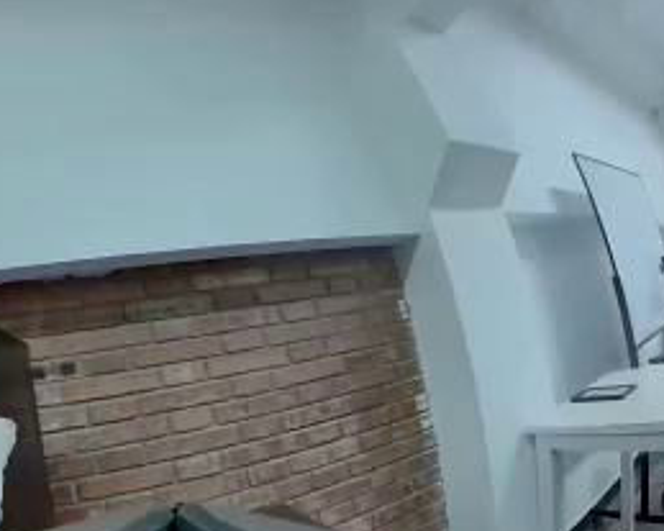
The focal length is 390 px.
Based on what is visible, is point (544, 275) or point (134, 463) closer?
point (134, 463)

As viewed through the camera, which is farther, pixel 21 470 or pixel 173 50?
pixel 173 50

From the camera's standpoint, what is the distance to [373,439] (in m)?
1.136

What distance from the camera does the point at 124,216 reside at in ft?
2.630

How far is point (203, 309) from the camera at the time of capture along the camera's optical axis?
975mm

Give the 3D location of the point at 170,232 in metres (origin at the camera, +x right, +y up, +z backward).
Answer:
(-0.369, 0.085, -0.853)

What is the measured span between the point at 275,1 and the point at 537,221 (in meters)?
1.434

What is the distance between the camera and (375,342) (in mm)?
1252

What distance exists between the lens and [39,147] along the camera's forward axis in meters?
0.738

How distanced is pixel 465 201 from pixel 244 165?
754mm

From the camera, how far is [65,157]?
76.6cm

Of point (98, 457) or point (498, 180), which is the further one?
point (498, 180)

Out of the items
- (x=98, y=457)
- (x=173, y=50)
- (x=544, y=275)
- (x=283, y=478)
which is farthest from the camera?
(x=544, y=275)

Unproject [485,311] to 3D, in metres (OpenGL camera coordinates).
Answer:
(0.490, -0.136, -1.275)

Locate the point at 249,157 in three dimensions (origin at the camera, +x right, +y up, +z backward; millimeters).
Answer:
(-212, 300, -1050)

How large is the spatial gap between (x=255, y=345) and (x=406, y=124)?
84.2 cm

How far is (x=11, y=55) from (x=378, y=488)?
5.436 feet

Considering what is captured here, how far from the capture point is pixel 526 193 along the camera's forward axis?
1788mm

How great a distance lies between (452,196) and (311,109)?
524 millimetres

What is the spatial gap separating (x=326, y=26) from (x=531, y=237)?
1.221 m

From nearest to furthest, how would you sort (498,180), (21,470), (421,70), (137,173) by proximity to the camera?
(21,470) < (137,173) < (421,70) < (498,180)

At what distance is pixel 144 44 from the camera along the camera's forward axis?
1007 millimetres

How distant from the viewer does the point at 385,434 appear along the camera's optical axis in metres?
1.169
